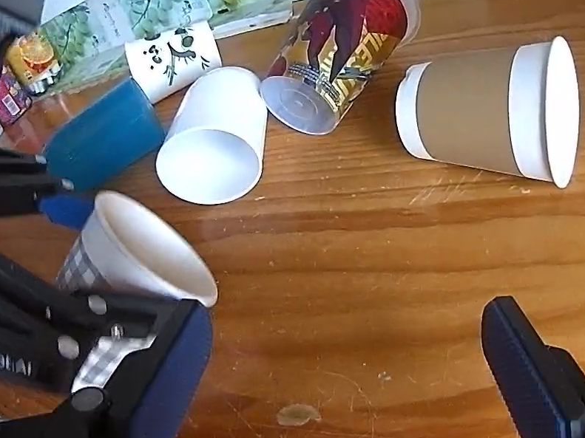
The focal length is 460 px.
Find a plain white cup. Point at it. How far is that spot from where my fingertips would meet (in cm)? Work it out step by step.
Where the fingertips would meet: at (352, 308), depth ~ 12.9 cm
Plain white cup: at (212, 154), depth ~ 26.0 cm
Forward = object depth - fingertip depth = 26.0 - 12.9 = 13.1 cm
Right of the fingertips ~ -8.1 cm
Down from the fingertips ~ -5.4 cm
Distance = sqrt(forward**2 + right**2 + down**2) = sqrt(13.1**2 + (-8.1)**2 + (-5.4)**2) = 16.3 cm
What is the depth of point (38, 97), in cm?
63.1
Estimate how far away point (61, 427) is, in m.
0.06
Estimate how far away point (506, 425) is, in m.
0.14
